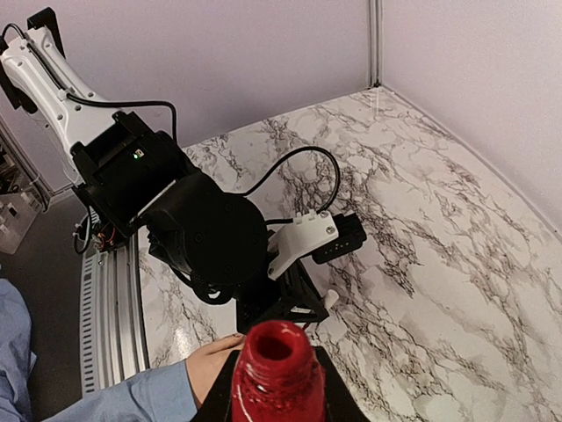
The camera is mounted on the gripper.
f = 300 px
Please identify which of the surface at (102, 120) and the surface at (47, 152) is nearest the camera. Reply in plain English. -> Comparing the surface at (102, 120) with the surface at (47, 152), the nearer to the camera is the surface at (102, 120).
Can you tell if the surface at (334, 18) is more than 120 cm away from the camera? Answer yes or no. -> No.
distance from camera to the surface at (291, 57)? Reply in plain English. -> The camera depth at the surface at (291, 57) is 73.0 cm.
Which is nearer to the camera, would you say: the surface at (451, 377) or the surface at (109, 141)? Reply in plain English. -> Of the surface at (451, 377) and the surface at (109, 141), the camera is closer to the surface at (109, 141).
